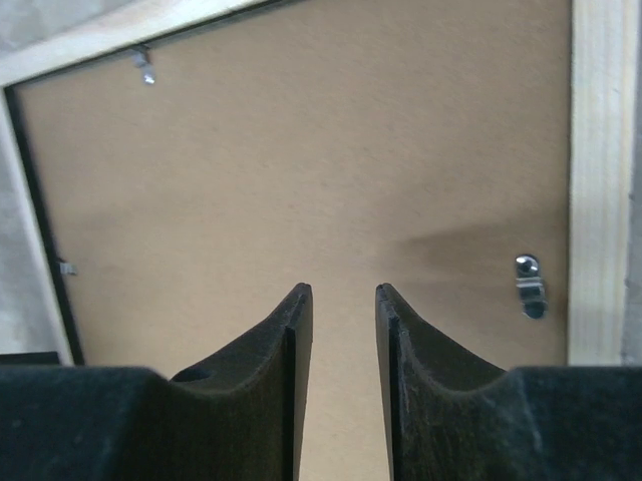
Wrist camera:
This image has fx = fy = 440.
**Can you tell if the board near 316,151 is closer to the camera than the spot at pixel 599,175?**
no

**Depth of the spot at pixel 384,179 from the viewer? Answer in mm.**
Estimated at 172 mm.

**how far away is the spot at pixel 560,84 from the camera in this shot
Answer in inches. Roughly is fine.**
It's roughly 5 in from the lens.

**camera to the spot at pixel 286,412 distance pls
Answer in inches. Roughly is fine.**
The depth is 3 in.

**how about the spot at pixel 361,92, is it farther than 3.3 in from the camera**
yes

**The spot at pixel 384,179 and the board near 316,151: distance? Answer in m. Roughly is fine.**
It comes to 0.03 m.

